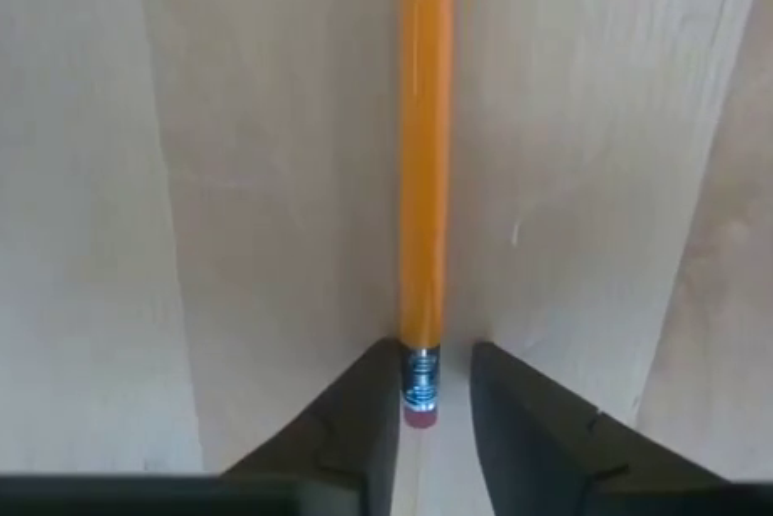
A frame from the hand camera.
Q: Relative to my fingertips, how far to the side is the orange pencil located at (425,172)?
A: Left 0.004 meters
